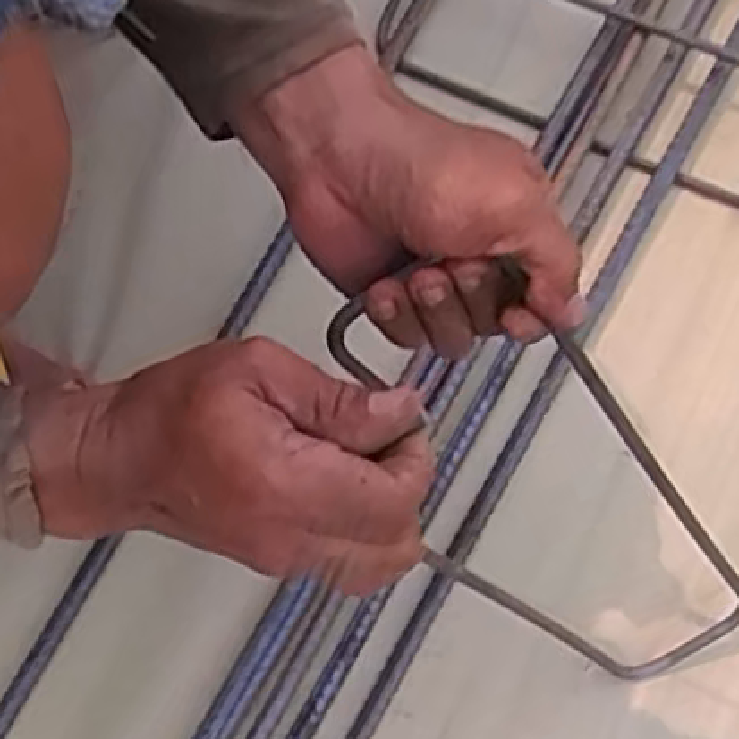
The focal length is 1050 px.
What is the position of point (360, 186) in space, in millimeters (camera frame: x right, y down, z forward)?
(-4, -61, 366)

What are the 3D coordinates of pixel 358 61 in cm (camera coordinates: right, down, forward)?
(-0.4, -10.3, 36.9)

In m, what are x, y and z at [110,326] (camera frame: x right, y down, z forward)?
(-0.151, -0.024, 0.608)

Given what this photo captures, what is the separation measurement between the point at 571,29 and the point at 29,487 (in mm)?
491

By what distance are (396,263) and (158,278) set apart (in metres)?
0.260

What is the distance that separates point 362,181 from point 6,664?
1.144ft

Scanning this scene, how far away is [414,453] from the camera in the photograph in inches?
13.24

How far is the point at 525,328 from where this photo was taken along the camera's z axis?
390mm

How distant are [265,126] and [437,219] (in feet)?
0.238

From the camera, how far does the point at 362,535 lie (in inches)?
12.72

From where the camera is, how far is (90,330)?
60.8 cm

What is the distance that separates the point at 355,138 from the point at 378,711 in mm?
314

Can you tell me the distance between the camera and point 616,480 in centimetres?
60.4

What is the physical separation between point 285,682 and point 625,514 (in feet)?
0.702

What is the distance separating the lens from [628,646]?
0.574m

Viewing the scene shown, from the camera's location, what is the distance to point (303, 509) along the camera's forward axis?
1.039ft

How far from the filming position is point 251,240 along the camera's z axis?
62.5cm

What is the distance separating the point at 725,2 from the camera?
720 millimetres
